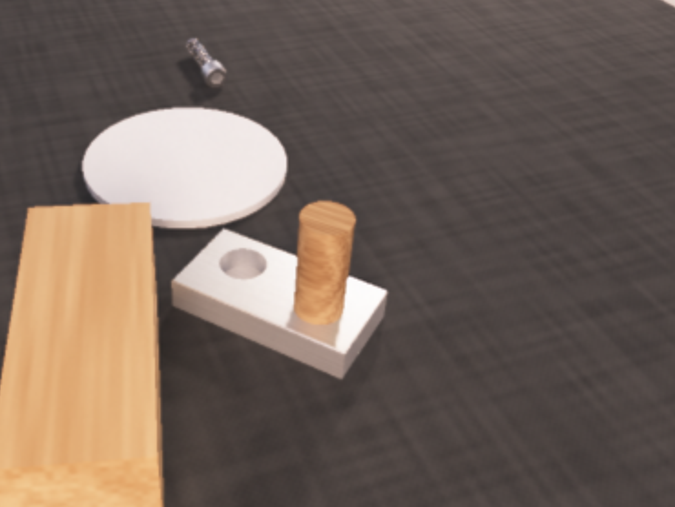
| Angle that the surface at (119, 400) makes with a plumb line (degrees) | 90 |
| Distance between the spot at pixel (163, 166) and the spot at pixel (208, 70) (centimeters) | 8.2 |
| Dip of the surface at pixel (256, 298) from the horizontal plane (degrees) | 0 |
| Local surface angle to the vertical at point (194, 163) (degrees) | 90 |
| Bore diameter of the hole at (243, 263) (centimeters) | 1.8 |
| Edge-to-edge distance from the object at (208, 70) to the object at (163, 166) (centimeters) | 2.6 |
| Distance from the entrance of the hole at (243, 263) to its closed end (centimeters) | 0.9 |
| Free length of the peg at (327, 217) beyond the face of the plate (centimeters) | 3.9 |
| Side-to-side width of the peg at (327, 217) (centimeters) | 1.8 |
